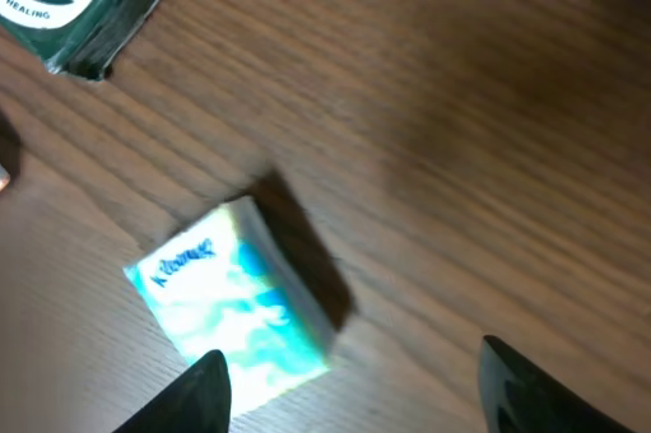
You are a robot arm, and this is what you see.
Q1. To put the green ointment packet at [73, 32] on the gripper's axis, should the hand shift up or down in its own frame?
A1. Move the gripper up.

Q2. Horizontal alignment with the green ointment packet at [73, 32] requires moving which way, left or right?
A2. Left.

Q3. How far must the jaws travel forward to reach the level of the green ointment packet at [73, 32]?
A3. It's 87 millimetres.

